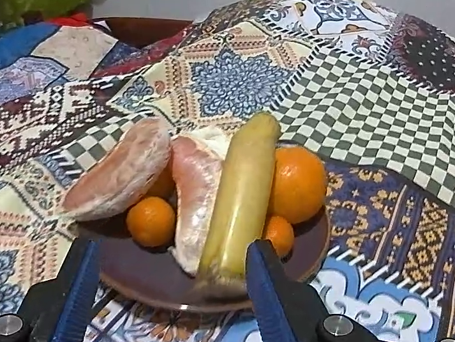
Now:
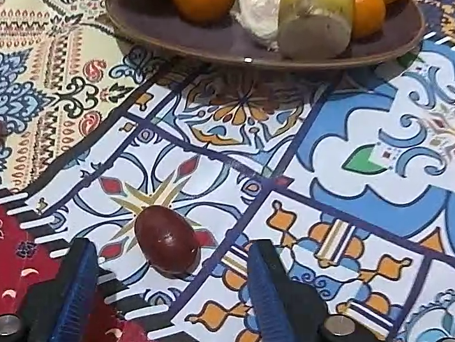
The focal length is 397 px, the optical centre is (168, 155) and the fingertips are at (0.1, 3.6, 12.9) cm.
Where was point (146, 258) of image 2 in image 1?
out of view
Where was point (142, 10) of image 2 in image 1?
[103, 232]
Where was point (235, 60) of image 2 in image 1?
[165, 305]
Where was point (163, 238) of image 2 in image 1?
out of view
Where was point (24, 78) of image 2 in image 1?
[13, 281]
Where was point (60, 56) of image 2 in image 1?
[40, 264]
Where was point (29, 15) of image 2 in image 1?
[14, 217]
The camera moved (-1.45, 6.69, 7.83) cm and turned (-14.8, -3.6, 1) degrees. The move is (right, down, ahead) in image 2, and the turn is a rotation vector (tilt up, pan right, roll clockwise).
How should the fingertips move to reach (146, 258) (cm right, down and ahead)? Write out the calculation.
Match in image 1: out of view, so can't triangulate
Depth by eye ≈ 13.6 cm
Right of the camera = (x - centre x) × depth / focal length = (146 - 168) × 13.6 / 397 = -0.8 cm
Down from the camera = (y - centre y) × depth / focal length = (258 - 155) × 13.6 / 397 = 3.5 cm
From the fingertips = (right, down, depth) - fingertips = (-0.8, 3.5, 13.6) - (0.1, 3.6, 12.9) = (-0.9, -0.1, 0.7) cm
Is that point where the fingertips would close? maybe
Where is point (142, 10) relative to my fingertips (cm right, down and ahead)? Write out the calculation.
Match in image 1: (103, 232)
Lens distortion: too large to triangulate
Depth by eye ≈ 22.4 cm
Right of the camera ≈ -1.5 cm
Down from the camera ≈ -8.6 cm
From the fingertips = (right, down, depth) - fingertips = (-1.5, -8.6, 22.4) - (0.1, 3.6, 12.9) = (-1.6, -12.2, 9.5) cm
Is that point where the fingertips would close? no
